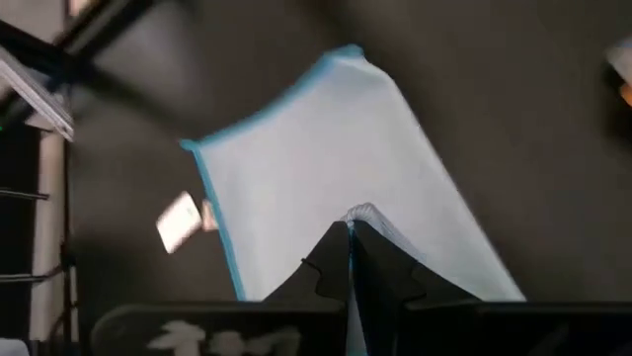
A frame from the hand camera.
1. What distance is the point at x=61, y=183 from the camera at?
2132 millimeters
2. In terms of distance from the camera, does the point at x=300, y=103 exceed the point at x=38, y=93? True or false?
false
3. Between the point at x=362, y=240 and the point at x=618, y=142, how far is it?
167 millimeters
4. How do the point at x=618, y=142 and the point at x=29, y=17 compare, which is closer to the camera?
the point at x=618, y=142
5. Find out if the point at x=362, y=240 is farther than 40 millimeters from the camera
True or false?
true
